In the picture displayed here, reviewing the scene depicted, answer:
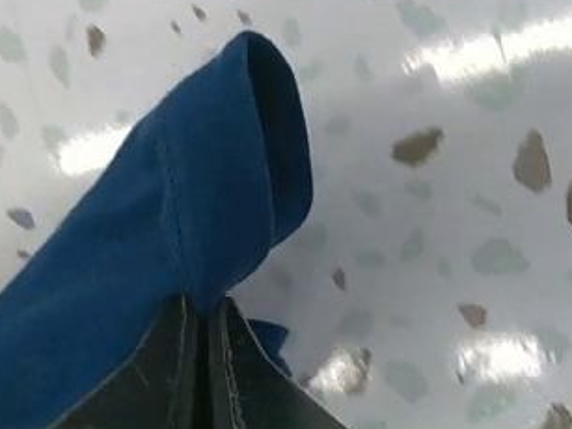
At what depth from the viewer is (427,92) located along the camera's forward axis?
27.2cm

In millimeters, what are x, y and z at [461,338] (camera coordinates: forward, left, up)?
(281, -65, -46)

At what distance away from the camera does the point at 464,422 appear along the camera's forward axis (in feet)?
0.937

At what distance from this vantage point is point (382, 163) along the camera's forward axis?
280mm

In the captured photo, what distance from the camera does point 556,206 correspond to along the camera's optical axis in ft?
0.867

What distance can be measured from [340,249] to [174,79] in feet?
0.319

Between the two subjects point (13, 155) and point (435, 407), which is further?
point (13, 155)

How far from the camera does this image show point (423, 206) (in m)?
0.278

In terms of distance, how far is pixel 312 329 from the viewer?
0.299 meters

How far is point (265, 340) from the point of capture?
1.001 feet

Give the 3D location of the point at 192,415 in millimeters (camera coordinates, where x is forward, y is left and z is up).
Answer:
(89, 11, -25)

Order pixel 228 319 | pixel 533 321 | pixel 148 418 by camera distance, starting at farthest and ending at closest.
pixel 533 321
pixel 228 319
pixel 148 418

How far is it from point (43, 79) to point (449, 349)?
0.678 feet

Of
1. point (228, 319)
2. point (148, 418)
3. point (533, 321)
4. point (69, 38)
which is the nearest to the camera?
point (148, 418)

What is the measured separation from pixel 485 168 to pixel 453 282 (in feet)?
0.142

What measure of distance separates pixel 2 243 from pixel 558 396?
24.9 cm

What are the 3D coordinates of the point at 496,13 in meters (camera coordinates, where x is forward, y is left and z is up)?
(0.260, -0.072, 0.069)

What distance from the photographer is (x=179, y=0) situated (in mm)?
295

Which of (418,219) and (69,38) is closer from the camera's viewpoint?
(418,219)

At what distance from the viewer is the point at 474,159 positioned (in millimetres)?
270

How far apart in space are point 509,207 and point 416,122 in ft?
0.147

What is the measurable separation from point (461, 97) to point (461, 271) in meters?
0.063
